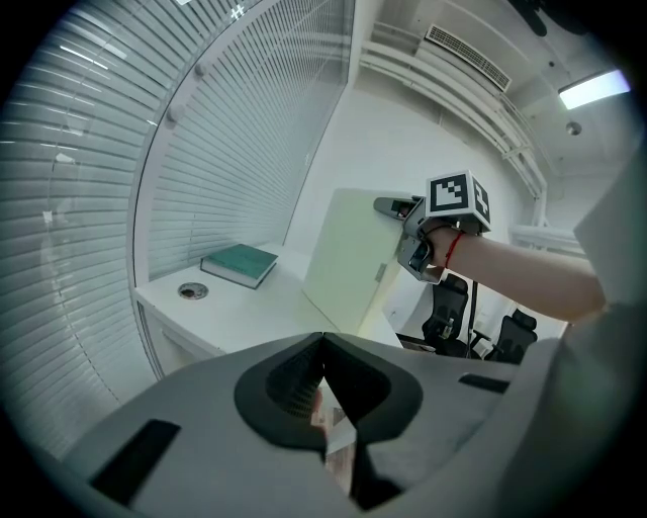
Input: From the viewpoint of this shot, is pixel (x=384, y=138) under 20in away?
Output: no
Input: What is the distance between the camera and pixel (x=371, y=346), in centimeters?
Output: Roughly 8.3cm from the viewpoint.
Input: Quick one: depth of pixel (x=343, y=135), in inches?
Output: It's about 45.0in away.
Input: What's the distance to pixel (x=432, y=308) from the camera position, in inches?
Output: Pixel (x=432, y=308) sits about 62.4in away.
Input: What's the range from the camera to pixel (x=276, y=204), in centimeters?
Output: 85.4cm.
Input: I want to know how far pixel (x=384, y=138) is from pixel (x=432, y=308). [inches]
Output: Looks like 76.8in.
